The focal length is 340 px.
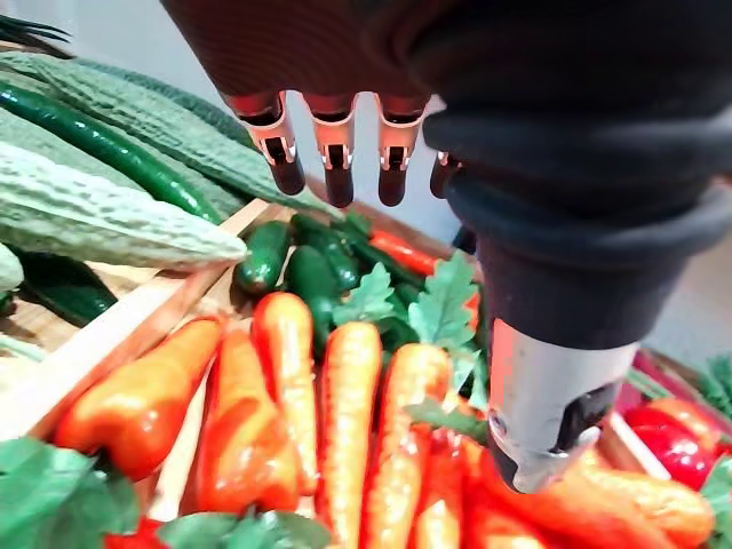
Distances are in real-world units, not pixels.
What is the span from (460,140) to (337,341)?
8.38 inches

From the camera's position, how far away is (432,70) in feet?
0.186

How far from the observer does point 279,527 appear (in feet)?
0.410

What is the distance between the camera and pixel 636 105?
4.5 cm

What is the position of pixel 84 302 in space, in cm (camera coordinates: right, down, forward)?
(-18.0, 1.1, 21.4)

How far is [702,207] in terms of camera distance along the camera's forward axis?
0.052 metres

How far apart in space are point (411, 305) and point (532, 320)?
8.38 inches

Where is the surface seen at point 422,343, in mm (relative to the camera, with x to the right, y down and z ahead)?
(36, 45, 265)

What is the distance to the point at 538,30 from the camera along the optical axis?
0.143 ft

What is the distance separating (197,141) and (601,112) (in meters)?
0.427

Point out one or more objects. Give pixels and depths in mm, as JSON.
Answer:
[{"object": "carrots", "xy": [344, 400], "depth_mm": 225}]

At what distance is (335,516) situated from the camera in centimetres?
17.8

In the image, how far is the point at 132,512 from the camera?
0.404 feet

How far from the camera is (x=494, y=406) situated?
91 millimetres

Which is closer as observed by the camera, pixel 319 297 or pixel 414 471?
pixel 414 471

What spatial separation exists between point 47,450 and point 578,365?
0.158 meters

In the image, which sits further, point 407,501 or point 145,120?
point 145,120

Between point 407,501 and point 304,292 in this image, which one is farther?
point 304,292
